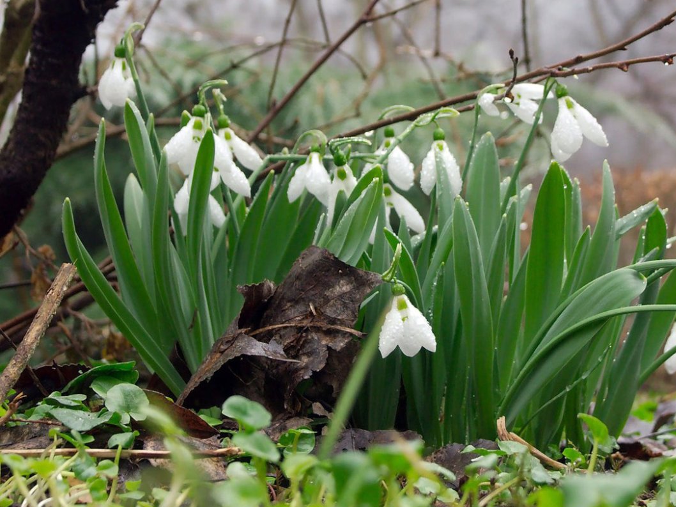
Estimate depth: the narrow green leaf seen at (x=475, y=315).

549 millimetres.

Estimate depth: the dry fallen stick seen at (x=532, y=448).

523 millimetres.

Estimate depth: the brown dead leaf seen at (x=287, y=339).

558 millimetres.

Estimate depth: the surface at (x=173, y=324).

600 millimetres.

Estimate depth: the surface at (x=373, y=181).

548 millimetres.

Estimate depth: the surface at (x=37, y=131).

647 millimetres.

